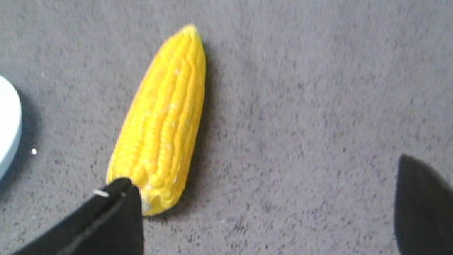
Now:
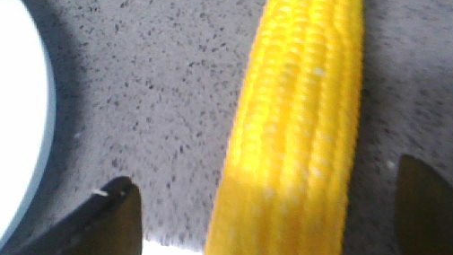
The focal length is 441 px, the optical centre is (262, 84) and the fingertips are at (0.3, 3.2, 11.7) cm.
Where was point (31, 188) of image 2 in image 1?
[3, 165]
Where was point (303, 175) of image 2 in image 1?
[166, 106]
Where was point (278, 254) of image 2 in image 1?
[151, 132]
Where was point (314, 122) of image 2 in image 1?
[173, 88]
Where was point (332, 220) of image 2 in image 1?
[183, 126]
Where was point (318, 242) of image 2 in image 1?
[173, 131]
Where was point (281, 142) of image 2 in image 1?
[155, 94]
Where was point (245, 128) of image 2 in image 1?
[138, 96]
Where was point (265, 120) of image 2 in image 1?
[148, 90]
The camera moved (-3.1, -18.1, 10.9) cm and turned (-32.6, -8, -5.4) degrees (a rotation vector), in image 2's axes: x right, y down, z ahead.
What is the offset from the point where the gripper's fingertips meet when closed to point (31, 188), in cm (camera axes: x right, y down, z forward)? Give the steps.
Match in image 1: (3, 165)
Lens distortion: small
Without the rotation = (3, 165) rotated by (32.6, 8, 5.4) degrees = (71, -116)
Shift in y = -116 - 188 = -304 px
Pixels from centre = -116 - 84 = -200 px
Depth = (focal length * move down - pixels from centre * move ahead) / shift = (441 * (-18.1) - (-200) * 10.9) / (-304) = (-7982.1 - (-2180)) / (-304) = -5802.1 / (-304) = 19.1 cm
Right of the camera = (x - centre x) * depth / focal length = (31 - 262) * 19.1 / 441 = -10.0 cm
Down from the camera = (y - centre y) * depth / focal length = (188 - 84) * 19.1 / 441 = 4.5 cm
Offset = (right, down, depth) - fingertips = (-10.0, 4.5, 19.1) - (0.3, 3.2, 11.7) = (-10.3, 1.3, 7.4) cm
Would closing now pinch that exact spot? no
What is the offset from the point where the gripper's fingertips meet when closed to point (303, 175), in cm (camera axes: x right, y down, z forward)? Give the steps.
Match in image 1: (166, 106)
Lens distortion: small
Without the rotation = (166, 106) rotated by (32.6, 8, 5.4) degrees = (232, -173)
Shift in y = -173 - 175 = -348 px
Pixels from centre = -173 - 84 = -257 px
Depth = (focal length * move down - pixels from centre * move ahead) / shift = (441 * (-18.1) - (-257) * 10.9) / (-348) = (-7982.1 - (-2801.3)) / (-348) = -5180.8 / (-348) = 14.9 cm
Right of the camera = (x - centre x) * depth / focal length = (303 - 262) * 14.9 / 441 = 1.4 cm
Down from the camera = (y - centre y) * depth / focal length = (175 - 84) * 14.9 / 441 = 3.1 cm
Offset = (right, down, depth) - fingertips = (1.4, 3.1, 14.9) - (0.3, 3.2, 11.7) = (1.1, -0.1, 3.2) cm
Would closing now pinch that exact spot? no
